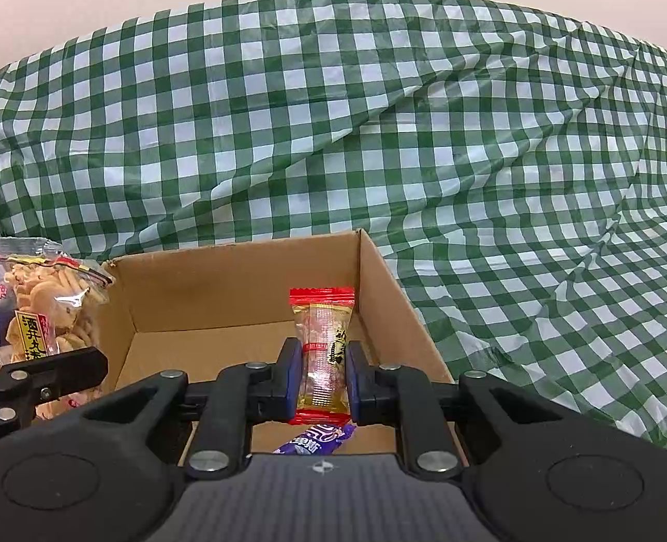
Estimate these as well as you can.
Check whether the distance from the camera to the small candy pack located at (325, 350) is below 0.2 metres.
Yes
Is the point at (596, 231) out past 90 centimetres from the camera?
No
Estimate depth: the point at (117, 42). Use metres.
0.496 metres
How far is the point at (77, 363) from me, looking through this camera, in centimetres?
13.5 centimetres
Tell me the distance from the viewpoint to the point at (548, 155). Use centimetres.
61.7 centimetres
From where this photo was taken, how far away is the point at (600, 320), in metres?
0.430 metres
